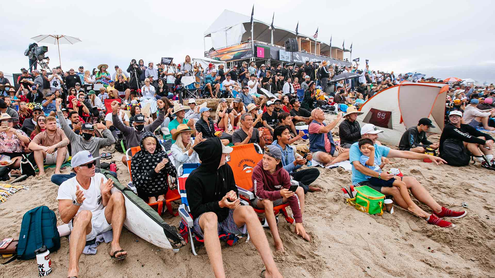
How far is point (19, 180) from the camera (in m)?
4.95
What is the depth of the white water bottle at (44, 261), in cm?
249.8
